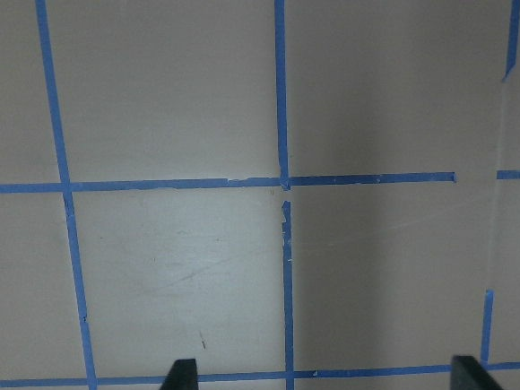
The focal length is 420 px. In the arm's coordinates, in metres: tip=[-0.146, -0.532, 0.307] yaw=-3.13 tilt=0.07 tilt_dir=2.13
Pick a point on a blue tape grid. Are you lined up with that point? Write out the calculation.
Blue tape grid: at (287, 269)
Spot straight below the gripper: (292, 221)
Gap right in the image: about -0.007 m
Gap up in the image: about -0.057 m
Image right, in the arm's axes = (cos(yaw), sin(yaw)) = (cos(-3.13), sin(-3.13)) = (-1.000, -0.012)
Image up, in the arm's axes = (-sin(yaw), cos(yaw)) = (0.012, -1.000)
Move = gap right * image right + gap up * image up = -0.007 * (-1.000, -0.012) + (-0.057) * (0.012, -1.000) = (0.006, 0.057) m
Target = tip + move = (-0.146, -0.532) + (0.006, 0.057) = (-0.140, -0.475) m
Distance to move = sqrt(0.006^2 + 0.057^2) = 0.057 m
Lined up (within 0.02 m)? 0.057 >= 0.02, so no
